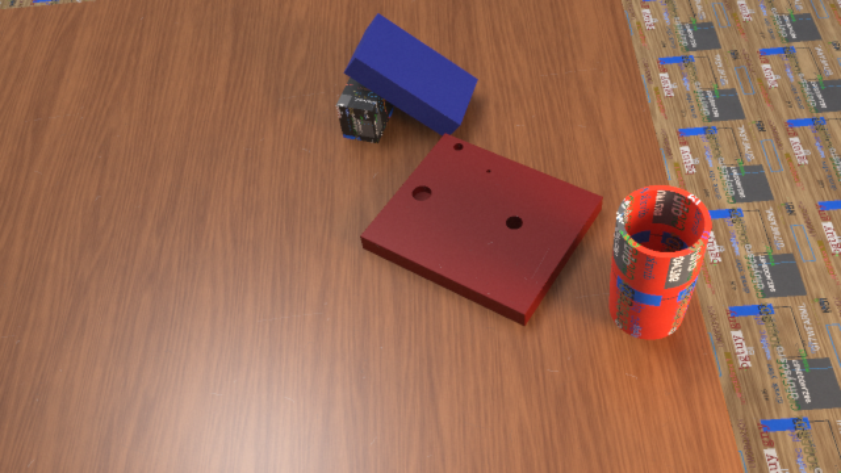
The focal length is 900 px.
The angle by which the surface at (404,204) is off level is 0 deg.
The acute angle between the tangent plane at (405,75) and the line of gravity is 55 deg.
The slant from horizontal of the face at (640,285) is 89 deg.
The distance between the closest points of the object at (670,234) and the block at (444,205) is 5 cm.
